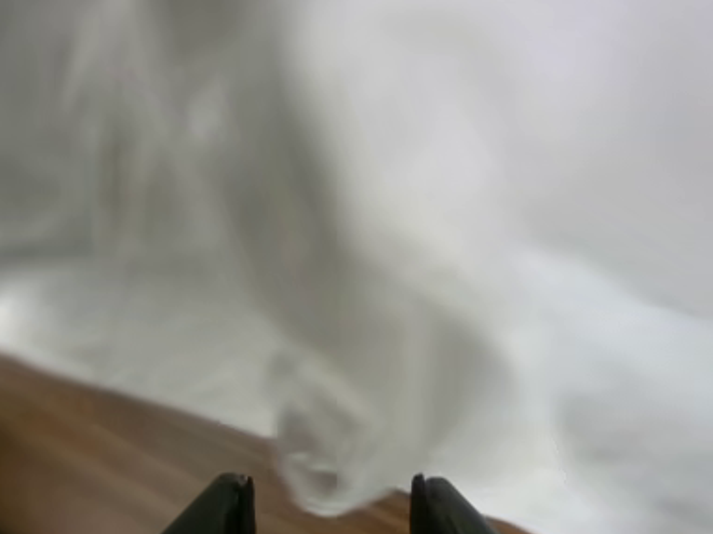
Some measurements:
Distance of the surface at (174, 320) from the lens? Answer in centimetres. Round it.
20
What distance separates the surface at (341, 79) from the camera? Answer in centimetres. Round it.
14
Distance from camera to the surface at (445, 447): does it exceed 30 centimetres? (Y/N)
N
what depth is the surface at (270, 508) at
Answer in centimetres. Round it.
22
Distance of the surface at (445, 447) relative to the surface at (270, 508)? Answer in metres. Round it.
0.08
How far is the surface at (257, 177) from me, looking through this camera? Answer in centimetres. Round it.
16
